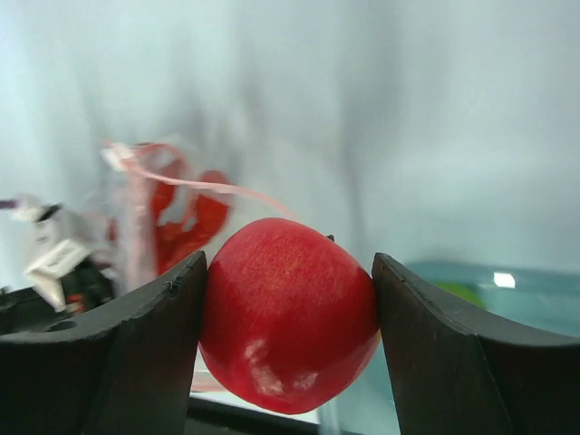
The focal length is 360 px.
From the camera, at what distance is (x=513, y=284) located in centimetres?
29.1

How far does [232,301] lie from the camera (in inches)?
4.62

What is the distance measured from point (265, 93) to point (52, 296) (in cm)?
25.2

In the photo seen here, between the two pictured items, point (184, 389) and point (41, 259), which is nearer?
point (184, 389)

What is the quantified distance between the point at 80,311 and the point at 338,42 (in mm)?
315

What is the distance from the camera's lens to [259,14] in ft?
0.99

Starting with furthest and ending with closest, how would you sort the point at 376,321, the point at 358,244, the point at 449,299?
the point at 358,244, the point at 376,321, the point at 449,299

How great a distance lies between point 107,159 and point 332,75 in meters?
0.28

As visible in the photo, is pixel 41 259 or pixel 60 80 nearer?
pixel 41 259

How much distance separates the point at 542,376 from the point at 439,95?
0.870ft

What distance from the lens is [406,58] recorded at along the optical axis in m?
0.27

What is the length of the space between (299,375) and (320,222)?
23.3 cm

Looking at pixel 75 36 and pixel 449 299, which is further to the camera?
pixel 75 36

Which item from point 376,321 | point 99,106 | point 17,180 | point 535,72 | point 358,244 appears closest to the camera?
point 376,321

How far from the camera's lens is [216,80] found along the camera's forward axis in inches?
13.06

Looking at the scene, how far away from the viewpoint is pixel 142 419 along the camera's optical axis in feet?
0.27

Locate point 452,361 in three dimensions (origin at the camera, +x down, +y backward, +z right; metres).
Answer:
(0.031, -0.074, 0.034)

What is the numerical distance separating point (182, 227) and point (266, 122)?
0.13 meters

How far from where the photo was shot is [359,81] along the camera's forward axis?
28.9cm

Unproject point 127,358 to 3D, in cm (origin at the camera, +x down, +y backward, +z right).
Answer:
(3.0, -7.5, -3.5)

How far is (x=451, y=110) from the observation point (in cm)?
27.3

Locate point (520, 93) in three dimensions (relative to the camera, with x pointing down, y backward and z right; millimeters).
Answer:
(-91, -255, 168)

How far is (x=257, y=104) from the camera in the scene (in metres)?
0.32
